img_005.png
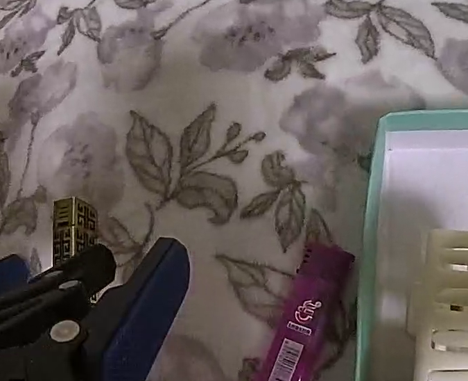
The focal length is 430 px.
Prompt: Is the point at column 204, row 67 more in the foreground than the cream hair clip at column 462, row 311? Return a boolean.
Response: false

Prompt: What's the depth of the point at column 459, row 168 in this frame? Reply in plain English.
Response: Maybe 163 mm.

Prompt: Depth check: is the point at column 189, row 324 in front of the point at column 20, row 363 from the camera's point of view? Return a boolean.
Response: false

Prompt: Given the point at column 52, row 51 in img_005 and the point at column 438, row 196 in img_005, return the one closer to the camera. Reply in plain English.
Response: The point at column 438, row 196 in img_005 is nearer.

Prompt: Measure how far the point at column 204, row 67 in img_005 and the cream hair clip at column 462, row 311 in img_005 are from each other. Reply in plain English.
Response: The distance is about 179 mm.

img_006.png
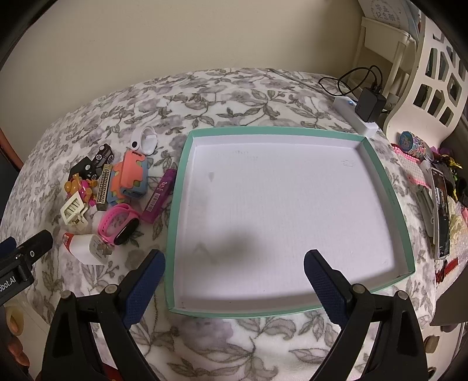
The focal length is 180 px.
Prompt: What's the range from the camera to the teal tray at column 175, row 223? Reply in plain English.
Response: Roughly 180 mm.

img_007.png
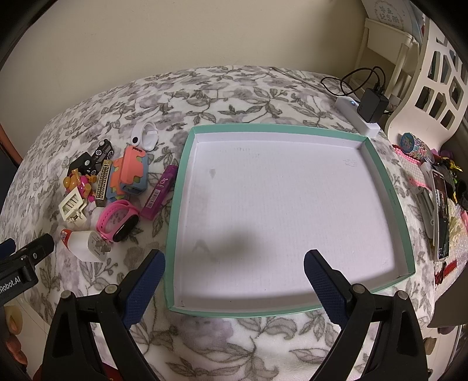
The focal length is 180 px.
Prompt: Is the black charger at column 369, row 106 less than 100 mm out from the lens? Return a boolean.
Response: false

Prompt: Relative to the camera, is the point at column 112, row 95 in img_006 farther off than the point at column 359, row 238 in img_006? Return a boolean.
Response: true

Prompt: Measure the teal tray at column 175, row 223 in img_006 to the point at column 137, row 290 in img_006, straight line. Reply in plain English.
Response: roughly 114 mm

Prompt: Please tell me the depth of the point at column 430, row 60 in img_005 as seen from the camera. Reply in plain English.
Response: The point at column 430, row 60 in img_005 sits about 185 mm away.

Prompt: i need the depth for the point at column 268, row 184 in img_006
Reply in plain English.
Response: It's roughly 221 mm from the lens.

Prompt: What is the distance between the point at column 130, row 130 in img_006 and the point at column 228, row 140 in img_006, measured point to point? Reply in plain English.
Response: My estimate is 217 mm.

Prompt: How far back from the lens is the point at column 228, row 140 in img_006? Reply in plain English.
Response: Approximately 255 mm.

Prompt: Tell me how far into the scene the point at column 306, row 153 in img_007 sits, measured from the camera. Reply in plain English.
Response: About 243 mm.

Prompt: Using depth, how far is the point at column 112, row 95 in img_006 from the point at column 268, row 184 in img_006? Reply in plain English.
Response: It's about 606 mm.

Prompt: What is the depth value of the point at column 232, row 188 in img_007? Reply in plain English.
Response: Approximately 216 mm.

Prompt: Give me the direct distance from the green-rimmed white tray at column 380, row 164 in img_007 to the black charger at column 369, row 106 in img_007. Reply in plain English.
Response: Approximately 127 mm.

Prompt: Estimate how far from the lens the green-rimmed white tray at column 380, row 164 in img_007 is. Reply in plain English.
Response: It's 205 mm away.

